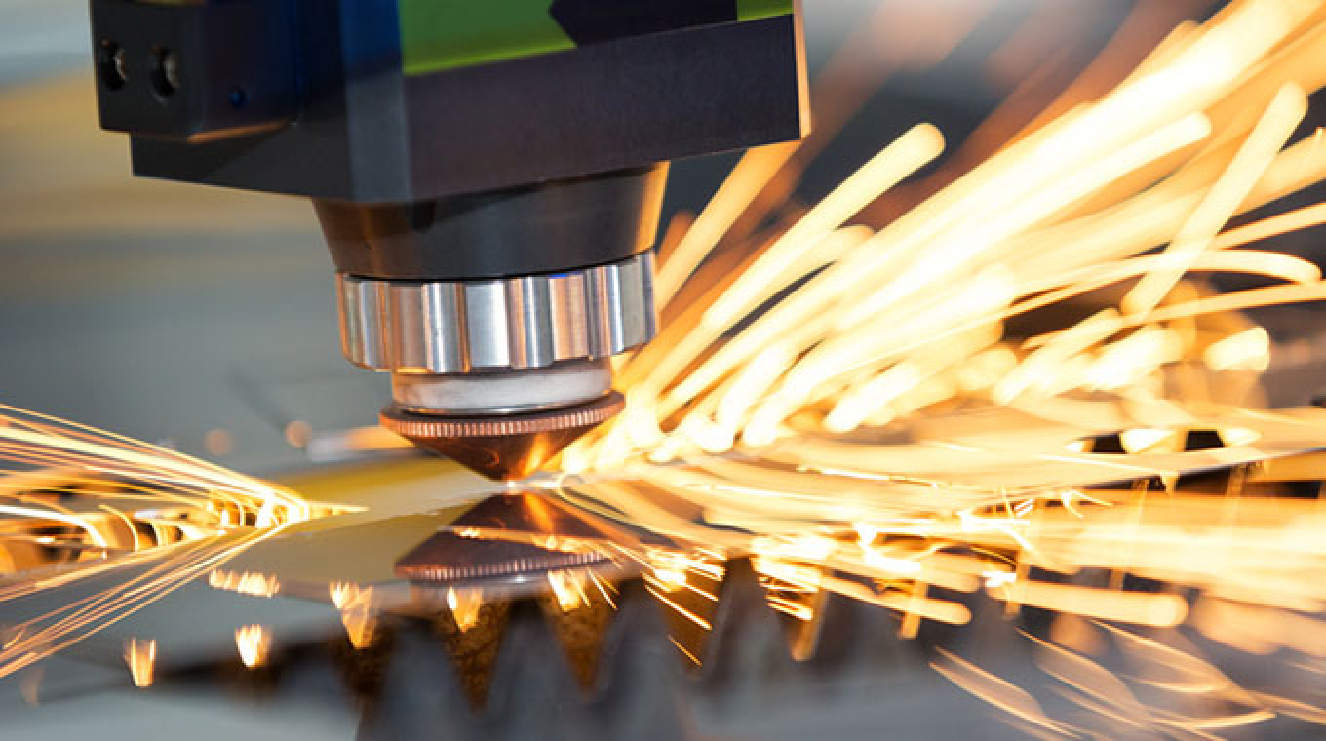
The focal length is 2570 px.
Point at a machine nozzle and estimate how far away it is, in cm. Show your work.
Position in the image: (502, 435)
Edge pixels: (383, 426), (621, 410)
Span in pixels = √((621 - 383)² + (426 - 410)²) = 239 px
Physical span ≈ 3.1 cm
Distance from the camera = focal length × physical span / span in pixels = 2570 × 3.1 / 239 = 33.3 cm
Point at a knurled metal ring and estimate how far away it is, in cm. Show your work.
Position in the image: (498, 320)
Edge pixels: (342, 328), (654, 309)
Span in pixels = √((654 - 342)² + (328 - 309)²) = 313 px
Physical span ≈ 4.0 cm
Distance from the camera = focal length × physical span / span in pixels = 2570 × 4.0 / 313 = 32.8 cm
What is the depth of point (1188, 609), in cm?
32.8
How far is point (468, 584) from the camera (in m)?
0.35
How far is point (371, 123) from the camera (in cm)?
29.8
